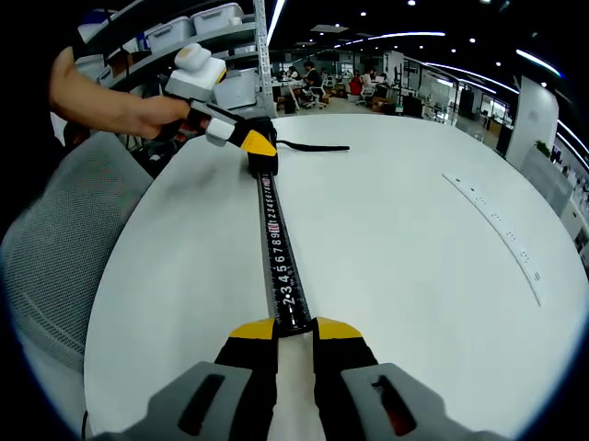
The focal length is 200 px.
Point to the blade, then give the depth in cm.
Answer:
[277,249], 16.0 cm

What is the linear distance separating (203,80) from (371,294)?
1.034 feet

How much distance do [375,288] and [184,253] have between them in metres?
0.196

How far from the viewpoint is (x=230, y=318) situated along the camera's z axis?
138mm

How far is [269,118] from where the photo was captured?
0.262m

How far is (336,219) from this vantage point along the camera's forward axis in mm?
211

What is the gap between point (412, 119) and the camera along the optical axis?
58.9 cm

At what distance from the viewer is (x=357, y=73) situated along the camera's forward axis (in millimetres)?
4131

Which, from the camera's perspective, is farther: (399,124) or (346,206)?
(399,124)

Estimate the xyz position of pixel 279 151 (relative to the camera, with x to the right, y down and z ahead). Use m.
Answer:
(-0.036, -0.147, 0.354)

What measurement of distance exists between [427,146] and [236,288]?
1.659 ft

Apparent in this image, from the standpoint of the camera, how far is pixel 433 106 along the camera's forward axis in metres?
3.580

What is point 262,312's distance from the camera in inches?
5.58

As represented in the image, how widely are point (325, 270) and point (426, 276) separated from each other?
0.098 m

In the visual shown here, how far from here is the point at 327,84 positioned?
4354 mm

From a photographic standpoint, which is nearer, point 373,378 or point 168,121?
point 373,378

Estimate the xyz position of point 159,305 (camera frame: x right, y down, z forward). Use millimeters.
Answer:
(-134, 76, 143)

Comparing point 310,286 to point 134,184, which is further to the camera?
point 134,184
